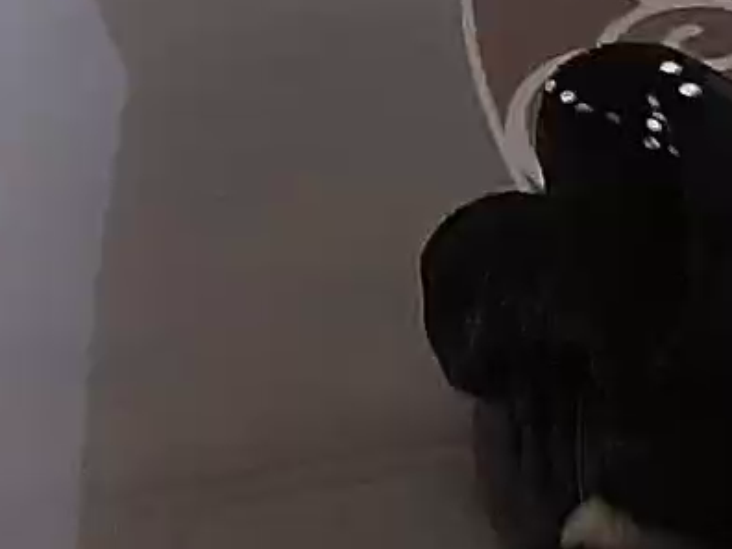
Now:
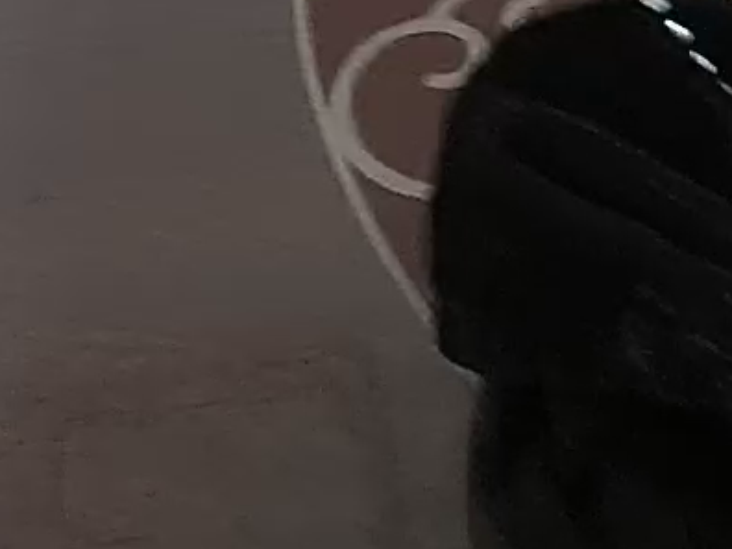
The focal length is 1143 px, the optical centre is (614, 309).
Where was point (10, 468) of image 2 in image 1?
[207, 456]
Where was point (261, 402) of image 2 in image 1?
[452, 391]
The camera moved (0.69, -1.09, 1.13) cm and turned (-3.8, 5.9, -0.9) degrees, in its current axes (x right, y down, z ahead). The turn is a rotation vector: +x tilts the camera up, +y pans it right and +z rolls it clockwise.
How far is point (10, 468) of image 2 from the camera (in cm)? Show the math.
Match in image 1: (207, 456)
Lens distortion: too large to triangulate
Depth by eye ≈ 12.9 cm
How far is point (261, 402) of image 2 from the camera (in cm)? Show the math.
Match in image 1: (452, 391)
Lens distortion: too large to triangulate
Depth by eye ≈ 13.6 cm
